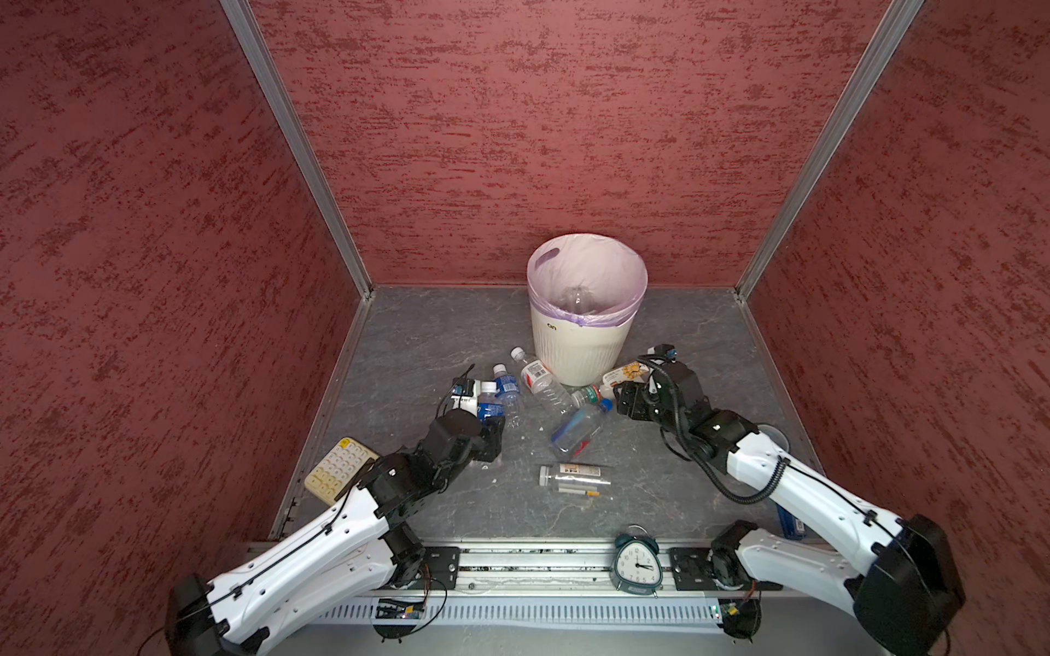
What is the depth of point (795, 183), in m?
0.973
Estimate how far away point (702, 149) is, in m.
0.922
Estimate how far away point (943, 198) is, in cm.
65.8
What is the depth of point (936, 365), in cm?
66.5
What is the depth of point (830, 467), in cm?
91.8
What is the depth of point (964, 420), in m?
0.623
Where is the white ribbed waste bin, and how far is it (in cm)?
(572, 354), 89.9 cm
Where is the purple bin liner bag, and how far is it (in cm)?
(584, 279), 103.9 cm
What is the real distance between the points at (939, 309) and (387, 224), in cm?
120.1
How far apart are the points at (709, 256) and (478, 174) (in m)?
0.702
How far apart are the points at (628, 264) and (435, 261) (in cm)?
59.1
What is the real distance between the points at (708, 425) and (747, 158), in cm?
68.8
